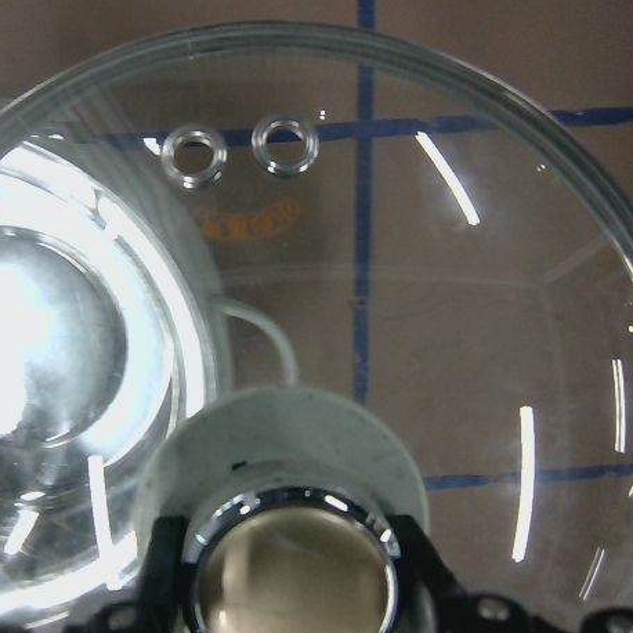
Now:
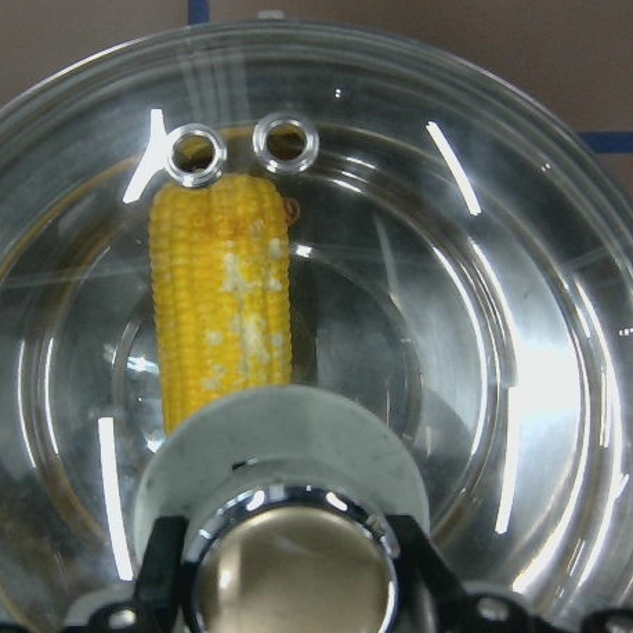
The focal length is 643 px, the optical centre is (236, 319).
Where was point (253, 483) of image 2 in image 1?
moved
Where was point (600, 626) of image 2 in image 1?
on the gripper
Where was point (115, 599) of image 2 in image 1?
on the gripper
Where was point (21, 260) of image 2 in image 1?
out of view
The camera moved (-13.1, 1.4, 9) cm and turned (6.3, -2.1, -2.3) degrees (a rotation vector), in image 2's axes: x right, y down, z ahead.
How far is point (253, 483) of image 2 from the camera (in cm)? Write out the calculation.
Match in image 1: it moved, so can't triangulate
Depth by eye ≈ 14.0 cm
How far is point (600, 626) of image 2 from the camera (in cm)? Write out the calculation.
Match in image 1: it moves with the camera, so can't triangulate
Depth by eye ≈ 10.2 cm
